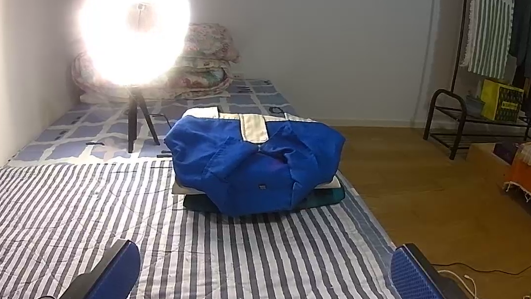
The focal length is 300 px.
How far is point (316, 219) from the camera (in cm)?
54.1
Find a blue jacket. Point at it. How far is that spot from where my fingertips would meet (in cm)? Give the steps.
Where the fingertips would meet: pixel (265, 234), depth ≈ 12.9 cm
Blue jacket: pixel (257, 165), depth ≈ 52.1 cm
Forward = object depth - fingertip depth = 52.1 - 12.9 = 39.2 cm
Right of the fingertips ≈ -1.1 cm
Down from the fingertips ≈ -1.0 cm
Total distance = sqrt(forward^2 + right^2 + down^2) = sqrt(39.2^2 + (-1.1)^2 + (-1.0)^2) = 39.2 cm
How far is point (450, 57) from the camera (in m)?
1.88
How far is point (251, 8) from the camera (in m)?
1.55
